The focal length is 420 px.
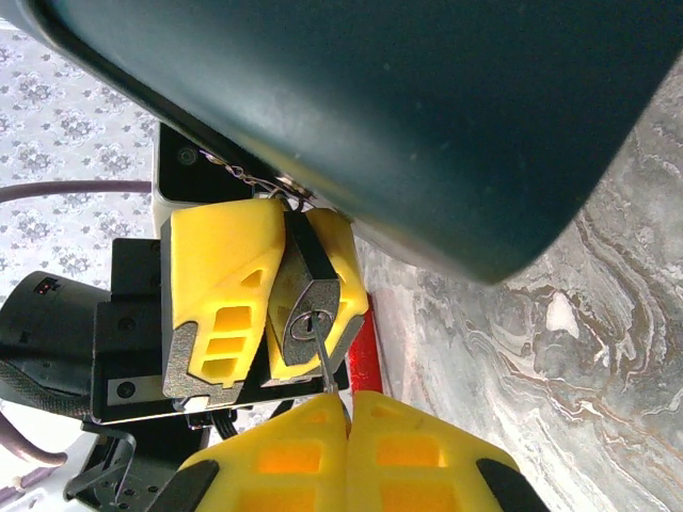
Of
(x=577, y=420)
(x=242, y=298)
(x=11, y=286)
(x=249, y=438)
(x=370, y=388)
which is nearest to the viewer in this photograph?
(x=249, y=438)

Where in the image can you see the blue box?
[427, 107]

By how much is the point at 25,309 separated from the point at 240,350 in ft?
0.49

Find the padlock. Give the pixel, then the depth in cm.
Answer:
(312, 290), 10.8 cm

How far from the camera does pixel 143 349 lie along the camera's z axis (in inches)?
6.07

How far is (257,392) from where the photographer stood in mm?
154

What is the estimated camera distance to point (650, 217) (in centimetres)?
13.1

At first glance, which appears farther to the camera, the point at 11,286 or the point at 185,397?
the point at 11,286

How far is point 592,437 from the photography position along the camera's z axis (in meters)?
0.16

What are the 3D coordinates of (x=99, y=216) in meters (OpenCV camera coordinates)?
(-0.410, -0.068, 0.698)

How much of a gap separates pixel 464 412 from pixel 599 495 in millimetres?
124

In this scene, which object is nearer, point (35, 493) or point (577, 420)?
point (577, 420)

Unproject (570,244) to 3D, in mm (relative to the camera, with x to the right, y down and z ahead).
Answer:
(93, -5, 170)

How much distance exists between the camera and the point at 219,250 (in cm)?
10.8

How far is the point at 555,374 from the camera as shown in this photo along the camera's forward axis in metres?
0.18

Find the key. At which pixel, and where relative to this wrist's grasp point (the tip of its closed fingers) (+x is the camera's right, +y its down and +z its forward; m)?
(323, 357), offset (-0.007, -0.006, 0.027)

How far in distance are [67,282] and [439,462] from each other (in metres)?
0.23

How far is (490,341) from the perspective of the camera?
24.1cm

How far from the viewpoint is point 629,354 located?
0.458 ft

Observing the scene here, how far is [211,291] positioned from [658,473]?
0.15m
